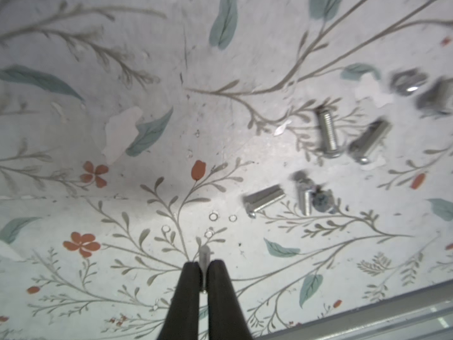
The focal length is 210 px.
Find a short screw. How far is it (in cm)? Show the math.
Pixel: (253, 207)
Opposite edges: (247, 211), (285, 195)
Size in pixels = √((285 − 247)² + (211 − 195)²) = 41 px
True size ≈ 2.3 cm
Distance from the camera = focal length × true size / size in pixels = 210 × 2.3 / 41 = 11.8 cm
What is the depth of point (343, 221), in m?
0.133
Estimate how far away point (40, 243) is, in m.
0.123
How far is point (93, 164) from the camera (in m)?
0.107
